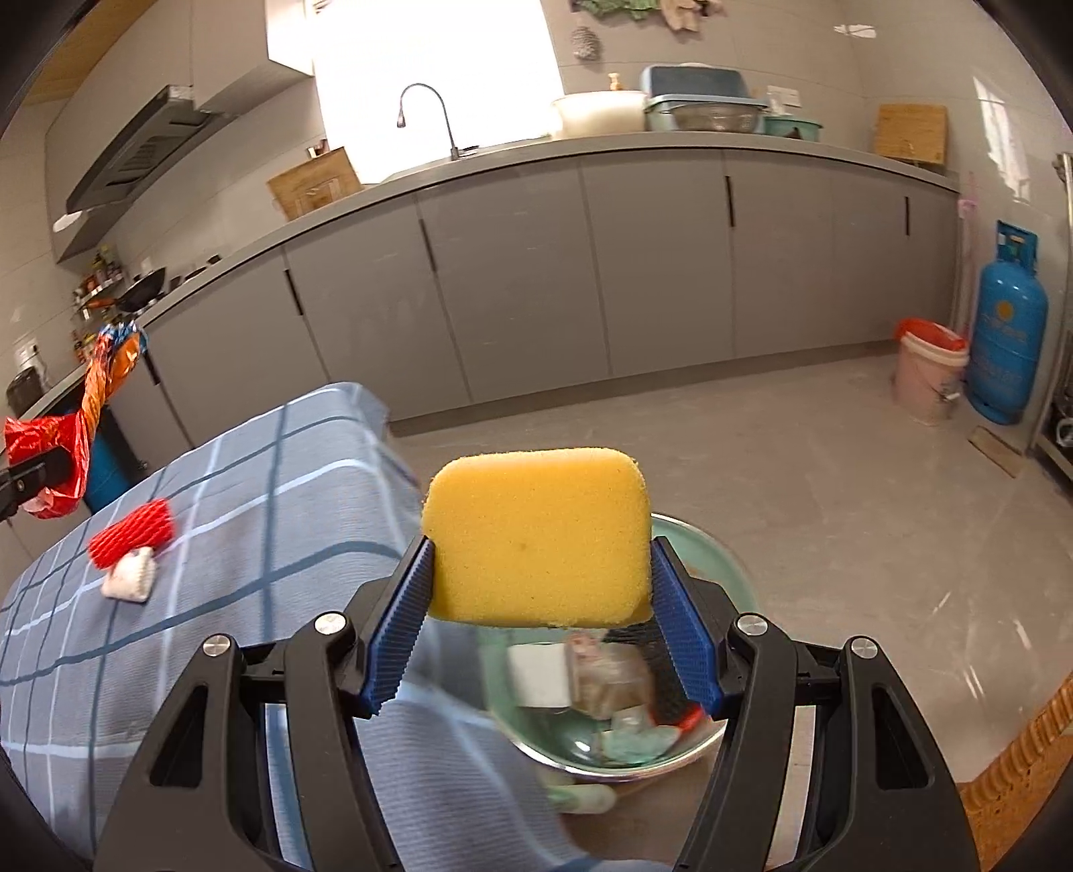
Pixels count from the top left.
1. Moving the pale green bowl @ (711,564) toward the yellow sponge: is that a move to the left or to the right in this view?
Left.
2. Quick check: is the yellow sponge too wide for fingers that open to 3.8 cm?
Yes.
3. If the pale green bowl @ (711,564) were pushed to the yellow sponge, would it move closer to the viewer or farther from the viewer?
Closer.
